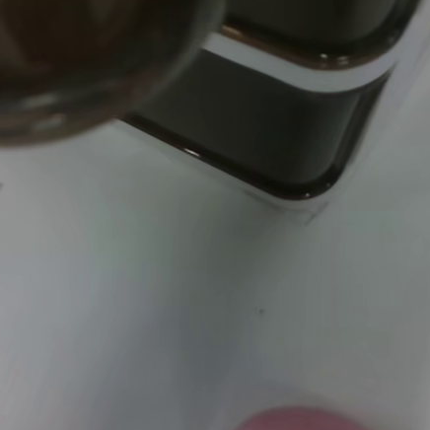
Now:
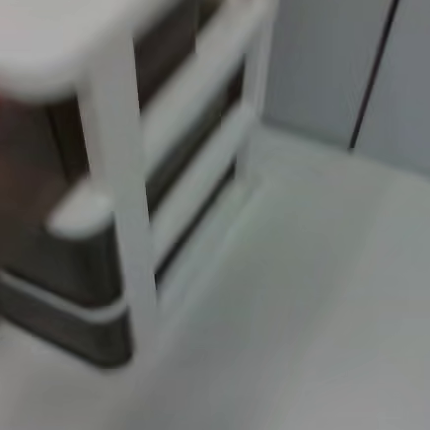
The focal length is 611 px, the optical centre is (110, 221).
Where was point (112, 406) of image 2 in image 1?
[297, 218]
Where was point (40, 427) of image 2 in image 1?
[167, 253]
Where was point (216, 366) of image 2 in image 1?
out of view
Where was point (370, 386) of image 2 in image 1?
out of view
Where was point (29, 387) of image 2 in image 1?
[141, 185]
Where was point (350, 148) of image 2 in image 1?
out of view
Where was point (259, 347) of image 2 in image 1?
out of view
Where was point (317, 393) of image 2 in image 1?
out of view
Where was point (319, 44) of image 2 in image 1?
out of view
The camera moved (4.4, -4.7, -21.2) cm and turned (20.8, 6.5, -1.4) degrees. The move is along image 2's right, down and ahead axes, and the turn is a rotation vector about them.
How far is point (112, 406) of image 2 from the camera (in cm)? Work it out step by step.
In image 1: (297, 218)
Lens distortion: small
With the camera's turn undone = (297, 218) rotated by (-20.8, -6.5, 1.4) degrees = (230, 451)
Shift in x = 230 - 112 = 118 px
Pixels from centre = 230 - 110 = 120 px
Depth = (focal length * move right - pixels from centre * move ahead) / shift = (611 * 4.4 - 120 * (-21.2)) / 118 = (2688.4 - (-2544)) / 118 = 5232.4 / 118 = 44.3 cm
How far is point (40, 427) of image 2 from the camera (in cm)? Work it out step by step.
In image 1: (167, 253)
Lens distortion: small
With the camera's turn undone = (167, 253) rotated by (-20.8, -6.5, 1.4) degrees = (95, 491)
Shift in y = 491 - 427 = 64 px
Pixels from centre = 491 - 221 = 270 px
Depth = (focal length * move down - pixels from centre * move ahead) / shift = (611 * (-4.7) - 270 * (-21.2)) / 64 = (-2871.7 - (-5724)) / 64 = 2852.3 / 64 = 44.6 cm
